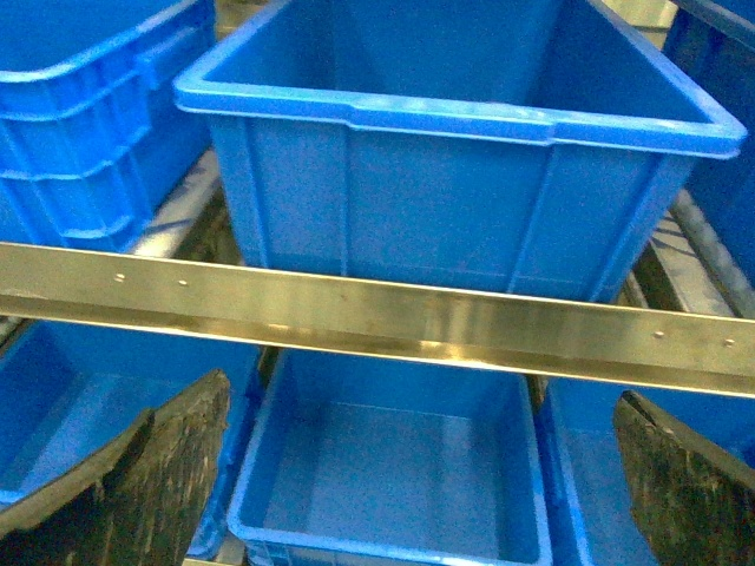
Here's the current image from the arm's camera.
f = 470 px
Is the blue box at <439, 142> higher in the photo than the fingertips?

Yes.

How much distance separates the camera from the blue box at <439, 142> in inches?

11.8 inches.

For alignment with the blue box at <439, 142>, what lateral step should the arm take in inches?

1.2 inches right.

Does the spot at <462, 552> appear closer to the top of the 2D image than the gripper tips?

No.

